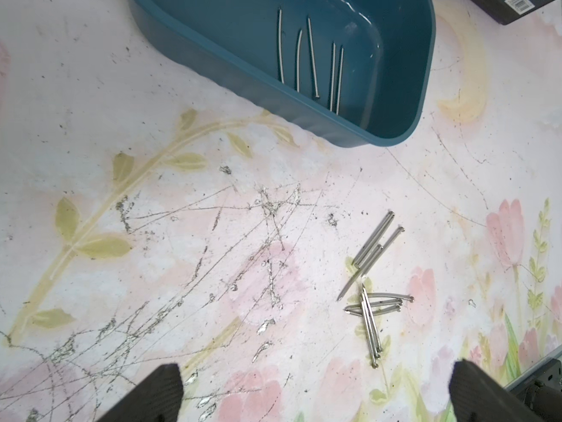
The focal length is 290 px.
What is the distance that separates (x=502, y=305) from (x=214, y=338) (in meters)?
0.42

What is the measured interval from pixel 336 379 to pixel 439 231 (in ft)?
0.68

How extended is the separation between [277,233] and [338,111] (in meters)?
0.13

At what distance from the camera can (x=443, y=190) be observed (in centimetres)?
34.9

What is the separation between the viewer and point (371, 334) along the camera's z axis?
29.1cm

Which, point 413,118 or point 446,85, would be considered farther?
point 446,85

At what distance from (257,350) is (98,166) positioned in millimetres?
177

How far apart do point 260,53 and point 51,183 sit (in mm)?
178

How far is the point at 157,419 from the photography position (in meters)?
0.09

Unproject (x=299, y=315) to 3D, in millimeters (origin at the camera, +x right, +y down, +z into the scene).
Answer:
(18, 91, 264)

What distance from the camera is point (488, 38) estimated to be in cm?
39.8

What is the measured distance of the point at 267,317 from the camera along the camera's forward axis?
25.3 cm

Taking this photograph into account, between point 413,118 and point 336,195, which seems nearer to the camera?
point 413,118

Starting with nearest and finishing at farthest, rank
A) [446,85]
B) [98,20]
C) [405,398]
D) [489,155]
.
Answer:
[98,20] → [405,398] → [446,85] → [489,155]

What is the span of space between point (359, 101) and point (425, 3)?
97 mm

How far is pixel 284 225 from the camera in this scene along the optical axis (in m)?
0.26

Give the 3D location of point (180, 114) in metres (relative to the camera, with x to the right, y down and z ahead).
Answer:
(-0.075, -0.069, 0.233)

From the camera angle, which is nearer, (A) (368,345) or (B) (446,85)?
(A) (368,345)

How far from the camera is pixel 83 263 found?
8.14 inches

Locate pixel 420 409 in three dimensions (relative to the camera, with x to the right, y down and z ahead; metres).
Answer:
(0.167, 0.222, 0.319)

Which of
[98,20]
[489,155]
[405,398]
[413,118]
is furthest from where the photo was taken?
[489,155]

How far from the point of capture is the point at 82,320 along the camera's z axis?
0.20m

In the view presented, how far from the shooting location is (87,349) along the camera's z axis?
20.5 centimetres
